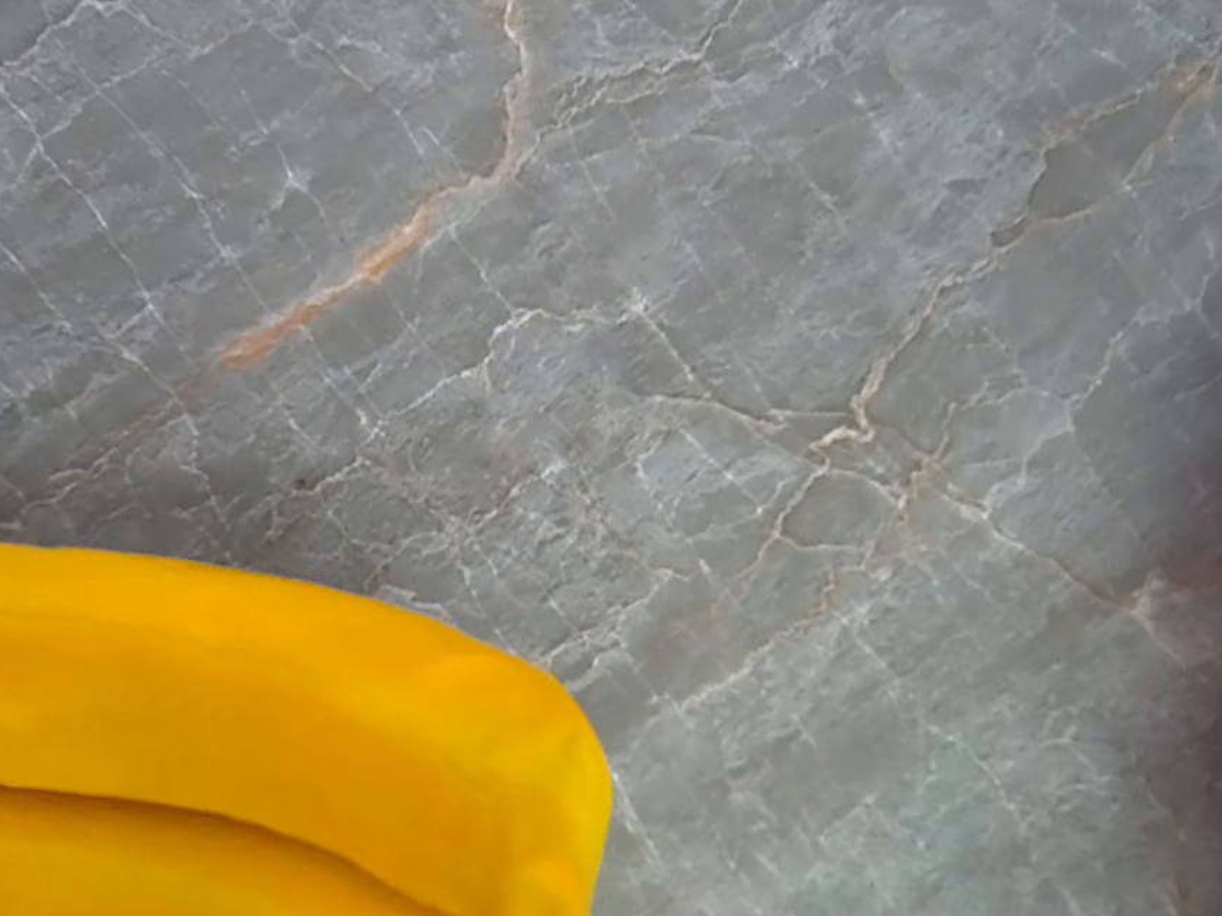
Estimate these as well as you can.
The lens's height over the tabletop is nineteen centimetres.
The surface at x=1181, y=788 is zero centimetres above the tabletop.
